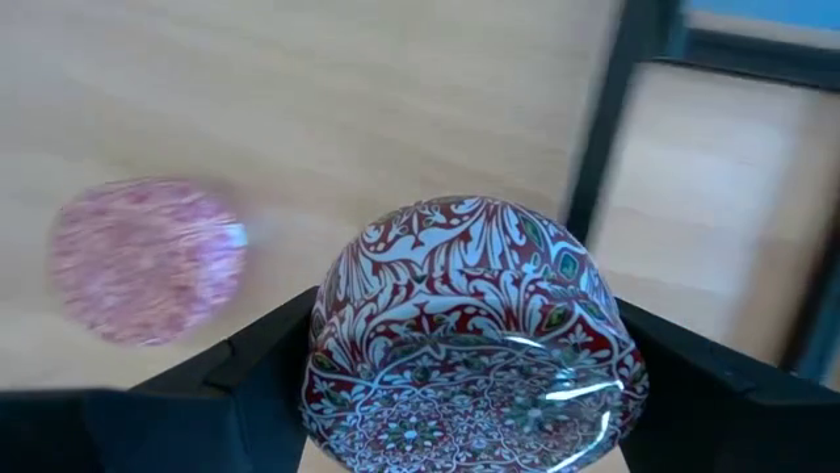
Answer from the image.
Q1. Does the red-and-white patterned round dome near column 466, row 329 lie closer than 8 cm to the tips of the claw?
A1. yep

